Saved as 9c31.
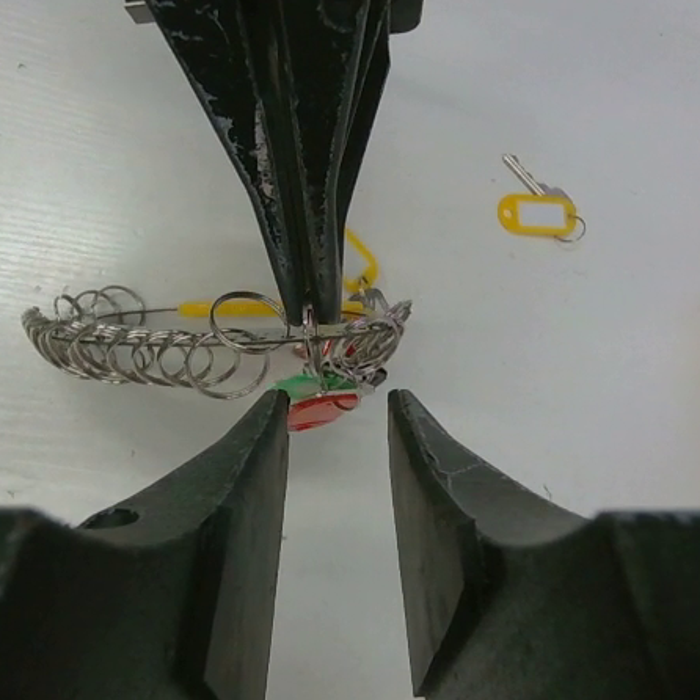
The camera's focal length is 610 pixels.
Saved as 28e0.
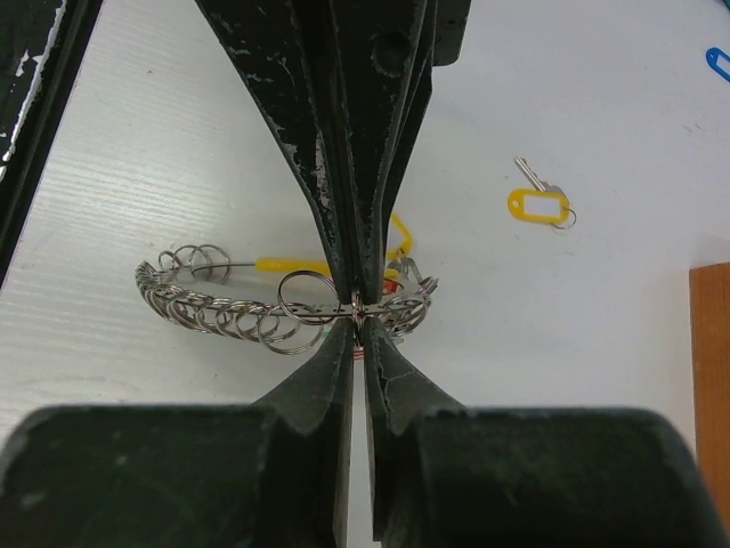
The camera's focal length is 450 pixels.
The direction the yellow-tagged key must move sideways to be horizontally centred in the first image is left.
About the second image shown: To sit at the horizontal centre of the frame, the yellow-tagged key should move left.
